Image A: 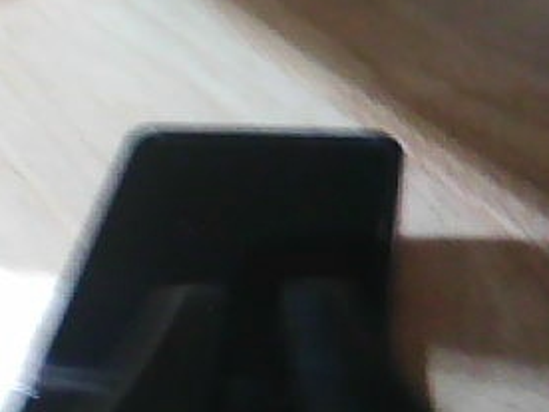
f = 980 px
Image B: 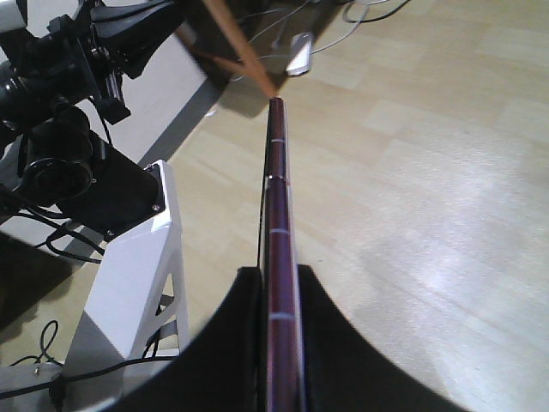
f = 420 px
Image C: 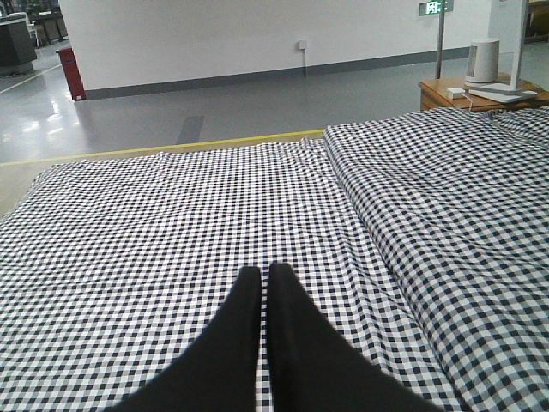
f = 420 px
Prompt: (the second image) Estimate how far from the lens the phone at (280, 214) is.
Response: 121 mm

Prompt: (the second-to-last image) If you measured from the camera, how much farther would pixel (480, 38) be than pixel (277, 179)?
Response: 1237 mm

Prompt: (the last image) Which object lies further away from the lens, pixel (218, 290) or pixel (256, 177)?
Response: Pixel (256, 177)

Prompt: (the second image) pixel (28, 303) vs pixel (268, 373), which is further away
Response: Pixel (28, 303)

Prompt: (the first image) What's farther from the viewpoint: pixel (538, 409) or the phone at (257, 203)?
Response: The phone at (257, 203)

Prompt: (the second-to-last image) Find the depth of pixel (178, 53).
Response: 1572 mm

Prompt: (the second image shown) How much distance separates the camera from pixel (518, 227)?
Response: 1060 mm

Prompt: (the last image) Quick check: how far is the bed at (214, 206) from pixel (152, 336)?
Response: 451 mm

